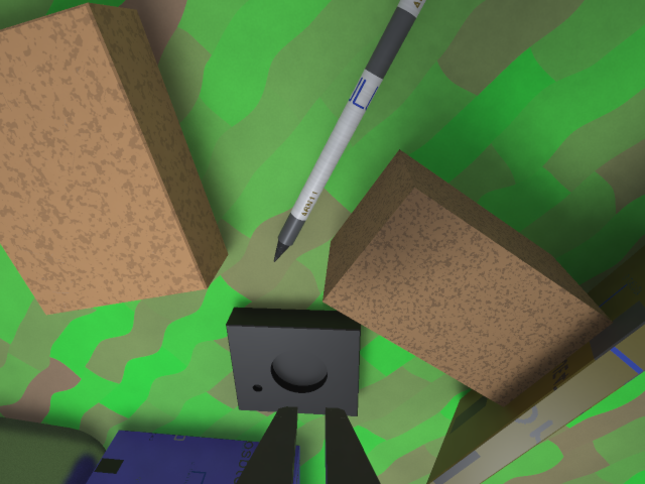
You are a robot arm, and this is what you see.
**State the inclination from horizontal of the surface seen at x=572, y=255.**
0°

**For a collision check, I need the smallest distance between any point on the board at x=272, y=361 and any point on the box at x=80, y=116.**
0.031 metres

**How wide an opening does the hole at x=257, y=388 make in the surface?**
0.005 metres

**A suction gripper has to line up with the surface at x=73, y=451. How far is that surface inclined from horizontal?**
90°

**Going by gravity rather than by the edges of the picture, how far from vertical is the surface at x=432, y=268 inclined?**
90°

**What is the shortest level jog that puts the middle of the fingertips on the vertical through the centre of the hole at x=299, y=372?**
0.061 metres

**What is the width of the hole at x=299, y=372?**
0.029 metres

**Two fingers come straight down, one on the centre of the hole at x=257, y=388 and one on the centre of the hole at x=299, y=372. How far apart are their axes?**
0.026 metres

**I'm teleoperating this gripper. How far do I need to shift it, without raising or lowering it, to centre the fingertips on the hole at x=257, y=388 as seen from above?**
0.081 metres

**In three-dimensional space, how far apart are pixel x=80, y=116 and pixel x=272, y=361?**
0.136 metres

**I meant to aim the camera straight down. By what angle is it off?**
27°

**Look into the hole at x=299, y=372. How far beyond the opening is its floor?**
0.005 metres

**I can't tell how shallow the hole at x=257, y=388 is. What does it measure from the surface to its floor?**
0.003 metres

